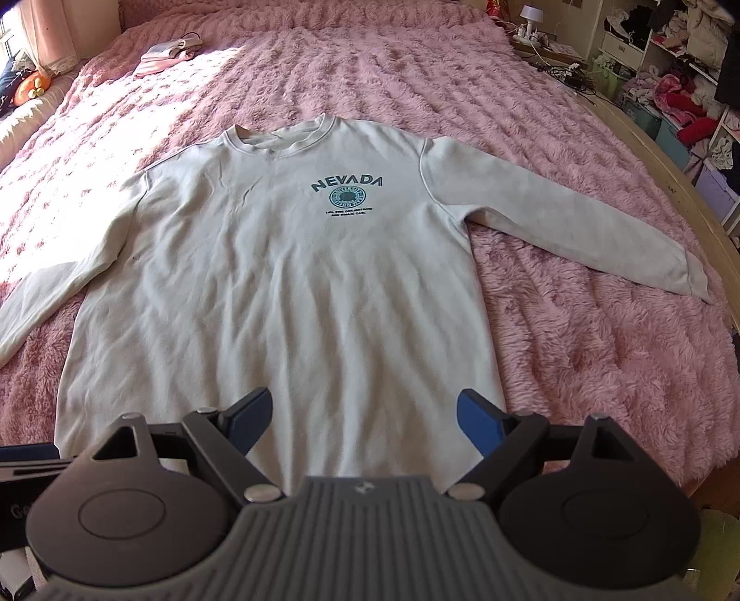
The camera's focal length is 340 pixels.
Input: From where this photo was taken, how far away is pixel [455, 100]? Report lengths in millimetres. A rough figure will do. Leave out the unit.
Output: 650
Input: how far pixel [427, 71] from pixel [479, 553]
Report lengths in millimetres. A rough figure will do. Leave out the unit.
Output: 1024
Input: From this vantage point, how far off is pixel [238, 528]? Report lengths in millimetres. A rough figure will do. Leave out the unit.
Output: 45
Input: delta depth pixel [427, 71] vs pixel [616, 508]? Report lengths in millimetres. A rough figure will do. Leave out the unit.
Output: 735
